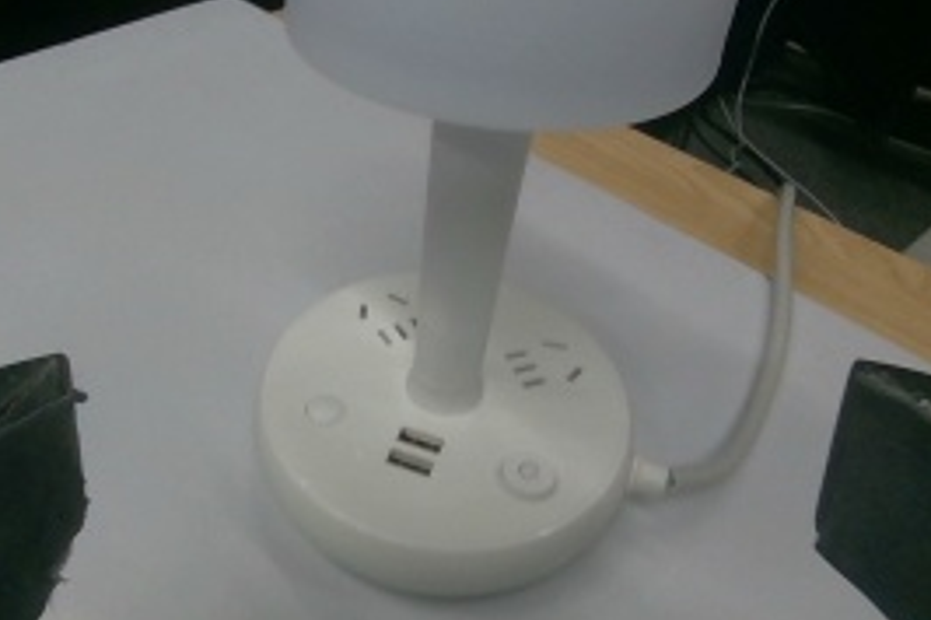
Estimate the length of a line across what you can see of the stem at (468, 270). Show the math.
Real size ≈ 2.1 cm
Edge pixels: (422, 263), (502, 275)
Apparent size = √((502 - 422)² + (275 - 263)²) = 81 px
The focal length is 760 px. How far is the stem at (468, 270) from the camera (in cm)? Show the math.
Depth = focal length × real size / apparent size = 760 × 2.1 / 81 = 19.7 cm
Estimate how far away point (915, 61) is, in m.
1.415
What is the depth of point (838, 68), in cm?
157.0
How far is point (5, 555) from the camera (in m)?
0.071
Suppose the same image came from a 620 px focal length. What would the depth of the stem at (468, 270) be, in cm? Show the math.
Depth = focal length × real size / apparent size = 620 × 2.1 / 81 = 16.1 cm
